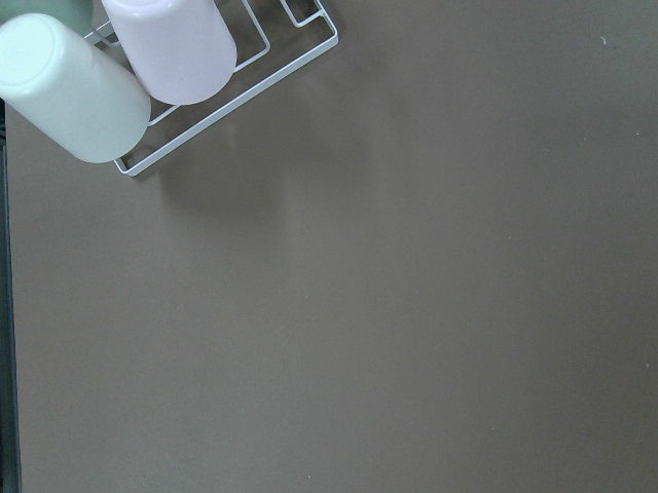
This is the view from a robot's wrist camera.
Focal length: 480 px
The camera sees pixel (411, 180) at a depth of 0.412 m.
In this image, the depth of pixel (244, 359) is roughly 0.419 m.
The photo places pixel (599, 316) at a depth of 0.392 m.
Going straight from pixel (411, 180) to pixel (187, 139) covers 0.203 m.
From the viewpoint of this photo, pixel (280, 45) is 0.423 m away.
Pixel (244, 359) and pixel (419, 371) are 0.152 m apart.
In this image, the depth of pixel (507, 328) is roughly 0.399 m.
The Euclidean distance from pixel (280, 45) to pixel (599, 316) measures 0.357 m.
